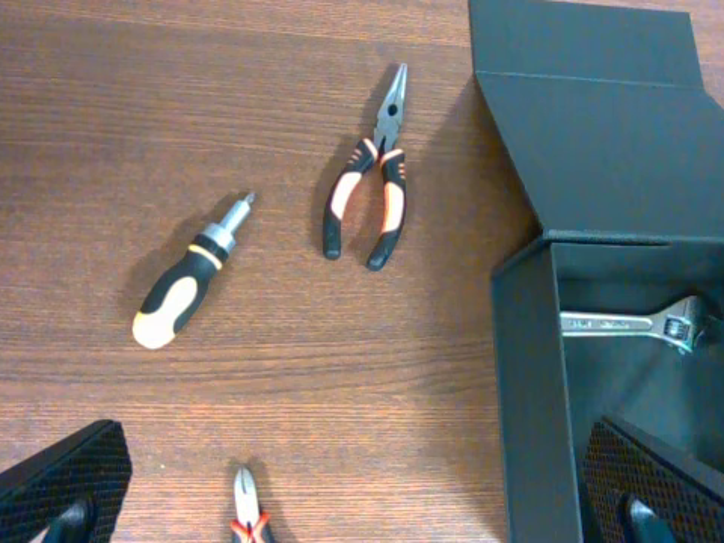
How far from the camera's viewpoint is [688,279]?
358 mm

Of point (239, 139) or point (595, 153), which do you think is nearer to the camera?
point (595, 153)

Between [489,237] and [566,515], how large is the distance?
0.609 ft

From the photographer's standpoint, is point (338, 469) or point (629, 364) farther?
point (629, 364)

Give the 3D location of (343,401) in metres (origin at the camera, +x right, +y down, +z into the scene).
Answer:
(-0.012, 0.084, 0.317)

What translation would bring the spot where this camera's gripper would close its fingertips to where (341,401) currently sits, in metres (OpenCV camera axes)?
(-0.012, 0.051, 0.221)

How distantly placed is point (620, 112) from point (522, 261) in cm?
16.7

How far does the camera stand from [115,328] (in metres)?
0.311

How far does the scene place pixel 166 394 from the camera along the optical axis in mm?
305

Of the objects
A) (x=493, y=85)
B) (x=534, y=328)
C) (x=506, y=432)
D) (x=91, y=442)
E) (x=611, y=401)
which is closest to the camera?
(x=91, y=442)

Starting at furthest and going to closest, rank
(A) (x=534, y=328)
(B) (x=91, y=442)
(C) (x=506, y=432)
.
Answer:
(C) (x=506, y=432), (A) (x=534, y=328), (B) (x=91, y=442)

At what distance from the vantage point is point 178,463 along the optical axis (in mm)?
295

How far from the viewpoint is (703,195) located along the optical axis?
313 mm

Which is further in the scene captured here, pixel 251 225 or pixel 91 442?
pixel 251 225

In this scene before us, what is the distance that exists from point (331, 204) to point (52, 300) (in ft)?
0.623

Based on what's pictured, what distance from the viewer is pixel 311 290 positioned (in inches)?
13.08

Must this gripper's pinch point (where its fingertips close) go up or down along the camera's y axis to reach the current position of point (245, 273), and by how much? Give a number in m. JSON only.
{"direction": "up", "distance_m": 0.032}

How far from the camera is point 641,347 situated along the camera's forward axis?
35.0 centimetres

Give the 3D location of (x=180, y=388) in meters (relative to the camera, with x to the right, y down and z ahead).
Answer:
(-0.115, 0.074, 0.306)

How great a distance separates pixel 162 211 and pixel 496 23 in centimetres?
30.8

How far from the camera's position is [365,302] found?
0.335m

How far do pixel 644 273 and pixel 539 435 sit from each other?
14.7 cm

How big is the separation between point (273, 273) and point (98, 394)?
0.430ft

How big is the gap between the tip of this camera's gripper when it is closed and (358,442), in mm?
229

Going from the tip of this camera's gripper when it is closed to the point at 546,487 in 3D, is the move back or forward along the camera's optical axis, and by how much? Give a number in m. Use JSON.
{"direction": "forward", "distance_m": 0.172}

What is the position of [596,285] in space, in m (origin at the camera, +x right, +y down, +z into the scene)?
(0.170, 0.011, 0.356)

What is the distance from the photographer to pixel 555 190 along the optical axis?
0.298m
